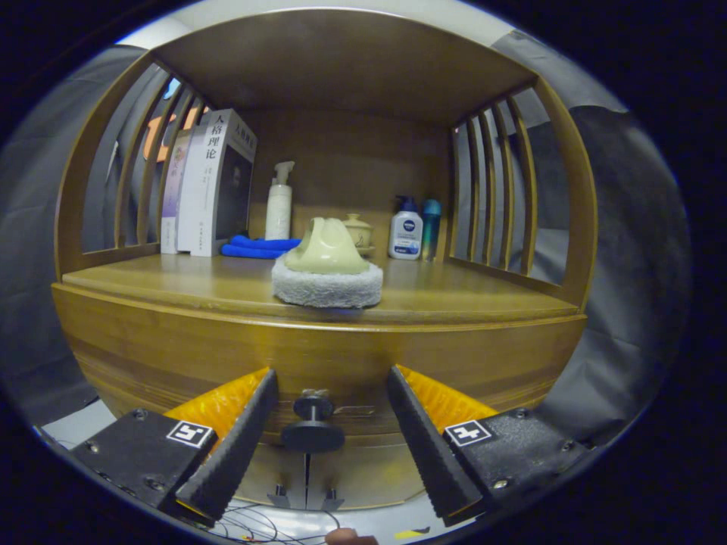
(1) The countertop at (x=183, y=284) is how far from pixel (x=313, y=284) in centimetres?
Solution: 10.7
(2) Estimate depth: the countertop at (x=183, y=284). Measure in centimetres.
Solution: 14.5
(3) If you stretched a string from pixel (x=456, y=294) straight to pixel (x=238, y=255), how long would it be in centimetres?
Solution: 28.0
